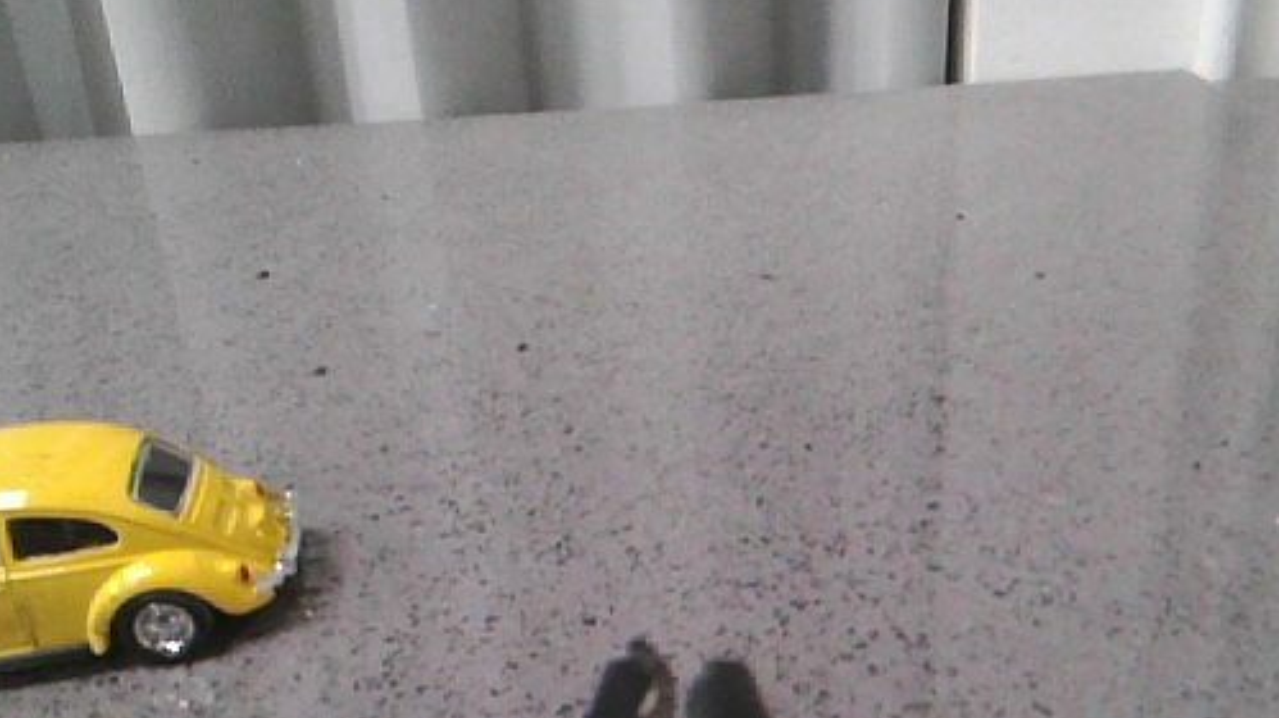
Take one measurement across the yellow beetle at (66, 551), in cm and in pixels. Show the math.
Real size ≈ 4.6 cm
Edge pixels: (53, 424), (76, 643)
Size in pixels = √((76 - 53)² + (643 - 424)²) = 220 px
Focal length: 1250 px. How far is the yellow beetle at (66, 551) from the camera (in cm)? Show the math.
Distance = focal length × real size / size in pixels = 1250 × 4.6 / 220 = 26.1 cm
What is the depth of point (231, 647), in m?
0.259
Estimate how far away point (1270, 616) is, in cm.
25.1
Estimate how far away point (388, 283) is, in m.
0.440
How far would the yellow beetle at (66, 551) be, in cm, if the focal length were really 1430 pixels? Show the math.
Distance = focal length × real size / size in pixels = 1430 × 4.6 / 220 = 29.9 cm
